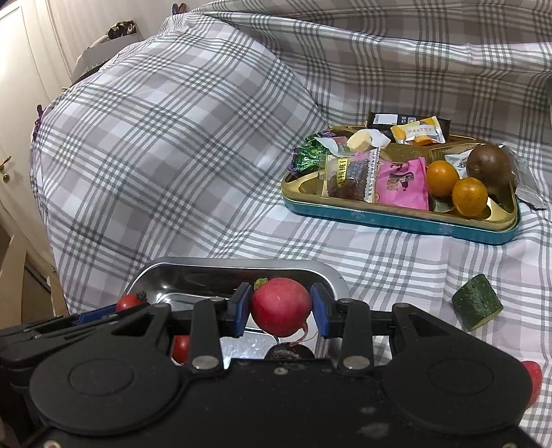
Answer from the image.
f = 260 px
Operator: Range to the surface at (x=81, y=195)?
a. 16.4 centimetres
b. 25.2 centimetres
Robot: b.
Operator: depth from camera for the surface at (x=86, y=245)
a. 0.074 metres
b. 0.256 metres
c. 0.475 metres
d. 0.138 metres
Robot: b.
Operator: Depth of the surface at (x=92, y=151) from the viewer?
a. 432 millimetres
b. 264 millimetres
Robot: b.
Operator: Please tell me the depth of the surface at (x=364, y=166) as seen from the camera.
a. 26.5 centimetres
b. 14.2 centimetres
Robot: a.
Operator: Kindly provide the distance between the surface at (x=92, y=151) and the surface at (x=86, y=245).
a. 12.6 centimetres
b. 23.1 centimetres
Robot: a.
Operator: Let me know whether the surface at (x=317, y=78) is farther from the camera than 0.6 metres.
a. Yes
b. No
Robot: b.
